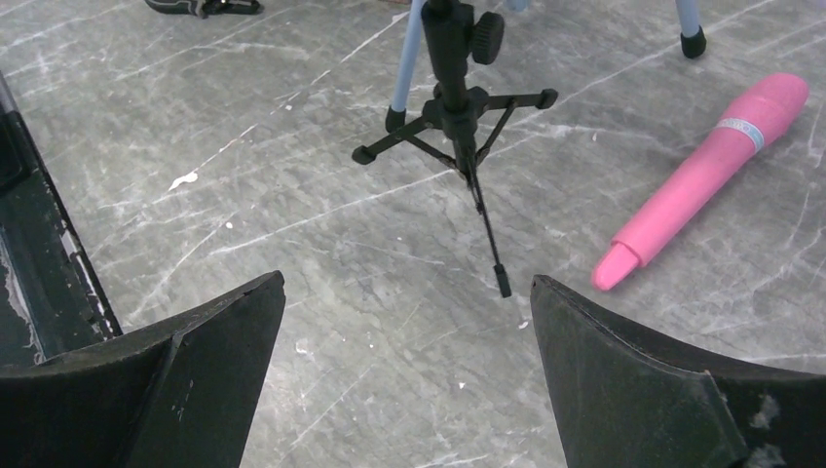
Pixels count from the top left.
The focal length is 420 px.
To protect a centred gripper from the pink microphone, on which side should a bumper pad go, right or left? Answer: right
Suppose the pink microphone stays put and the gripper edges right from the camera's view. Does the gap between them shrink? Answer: yes
